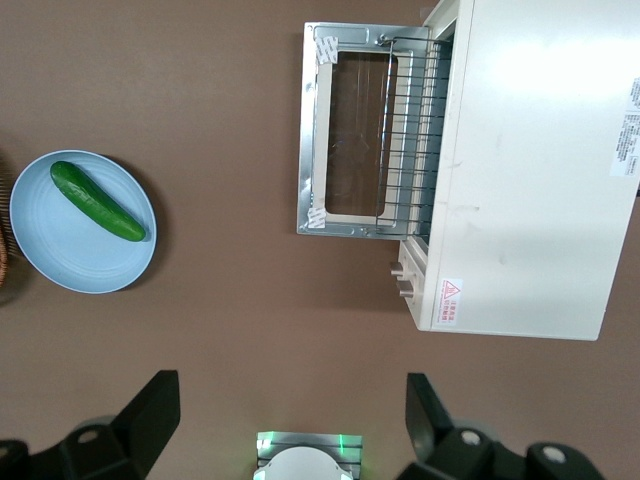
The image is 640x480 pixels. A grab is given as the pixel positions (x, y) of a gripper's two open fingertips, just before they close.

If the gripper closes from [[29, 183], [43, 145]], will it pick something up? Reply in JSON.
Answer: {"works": false, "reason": "finger_hits_object"}

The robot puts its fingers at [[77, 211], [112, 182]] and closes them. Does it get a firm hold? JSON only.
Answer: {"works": true}

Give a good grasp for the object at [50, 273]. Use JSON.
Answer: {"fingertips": [[83, 219], [110, 176]]}

